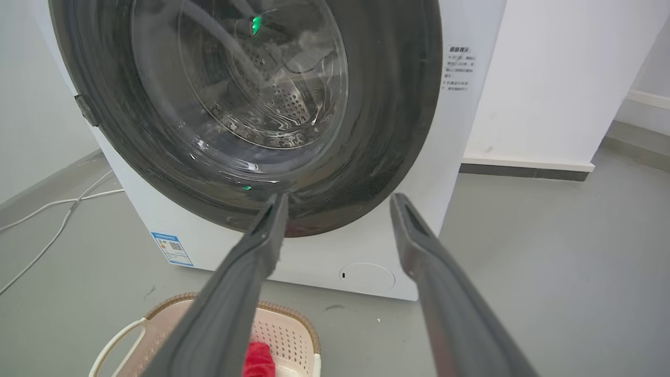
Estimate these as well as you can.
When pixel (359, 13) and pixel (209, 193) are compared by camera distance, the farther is pixel (209, 193).
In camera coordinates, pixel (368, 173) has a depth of 34 centimetres.
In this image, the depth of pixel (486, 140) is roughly 91 centimetres.
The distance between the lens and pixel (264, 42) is 36 centimetres.
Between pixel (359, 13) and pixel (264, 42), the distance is 16 centimetres.
